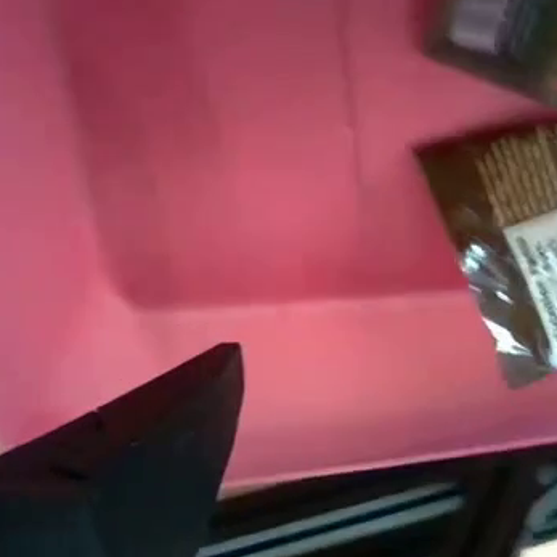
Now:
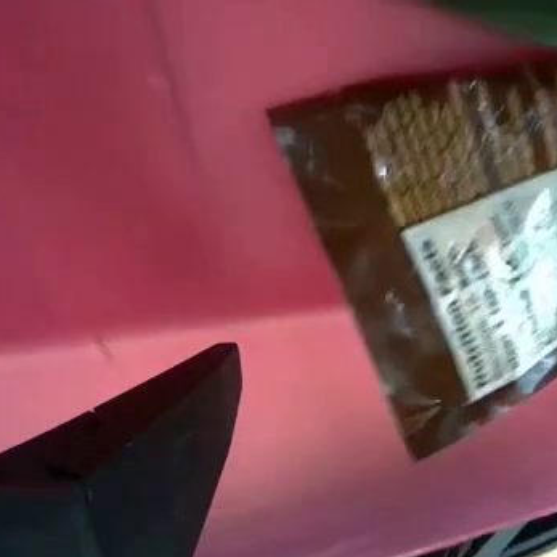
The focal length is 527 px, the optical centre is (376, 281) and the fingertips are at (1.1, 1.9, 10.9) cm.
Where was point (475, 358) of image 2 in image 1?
[555, 321]
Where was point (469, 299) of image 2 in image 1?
[550, 278]
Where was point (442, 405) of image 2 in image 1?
[531, 353]
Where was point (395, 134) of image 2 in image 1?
[498, 162]
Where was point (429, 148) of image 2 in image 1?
[522, 172]
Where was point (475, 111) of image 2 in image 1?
[556, 147]
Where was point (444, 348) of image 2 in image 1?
[533, 312]
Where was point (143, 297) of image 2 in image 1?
[318, 274]
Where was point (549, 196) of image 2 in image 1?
out of view
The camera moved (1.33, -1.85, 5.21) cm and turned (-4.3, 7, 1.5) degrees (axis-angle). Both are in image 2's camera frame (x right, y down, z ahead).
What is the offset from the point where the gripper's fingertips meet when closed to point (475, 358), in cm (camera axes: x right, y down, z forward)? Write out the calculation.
In image 1: (555, 321)
Lens distortion: small
Without the rotation = (555, 321) rotated by (4.3, -7, -1.5) degrees = (486, 277)
Disparity in y = 277 − 358 = -81 px
Pixels from centre = 277 − 281 = -4 px
Depth = (focal length × move down − pixels from centre × move ahead) ÷ disparity = (527 × (-1.85) − (-4) × 5.21) ÷ (-81) = (-974.95 − (-20.84)) ÷ (-81) = -954.11 ÷ (-81) = 11.8 cm
Right of the camera = (x − centre x) × depth ÷ focal length = (475 − 376) × 11.8 ÷ 527 = 2.2 cm
Down from the camera = (y − centre y) × depth ÷ focal length = (358 − 281) × 11.8 ÷ 527 = 1.7 cm
From the fingertips = (right, down, depth) − fingertips = (2.2, 1.7, 11.8) − (1.1, 1.9, 10.9) = (1.1, -0.2, 0.9) cm
Between the fingers? maybe
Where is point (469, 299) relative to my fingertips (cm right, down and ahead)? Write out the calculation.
In image 1: (550, 278)
Lens distortion: small
Without the rotation = (550, 278) rotated by (4.3, -7, -1.5) degrees = (481, 235)
Disparity in y = 235 − 299 = -64 px
Pixels from centre = 235 − 281 = -46 px
Depth = (focal length × move down − pixels from centre × move ahead) ÷ disparity = (527 × (-1.85) − (-46) × 5.21) ÷ (-64) = (-974.95 − (-239.66)) ÷ (-64) = -735.29 ÷ (-64) = 11.5 cm
Right of the camera = (x − centre x) × depth ÷ focal length = (469 − 376) × 11.5 ÷ 527 = 2.0 cm
Down from the camera = (y − centre y) × depth ÷ focal length = (299 − 281) × 11.5 ÷ 527 = 0.4 cm
From the fingertips = (right, down, depth) − fingertips = (2.0, 0.4, 11.5) − (1.1, 1.9, 10.9) = (0.9, -1.5, 0.6) cm
Between the fingers? maybe
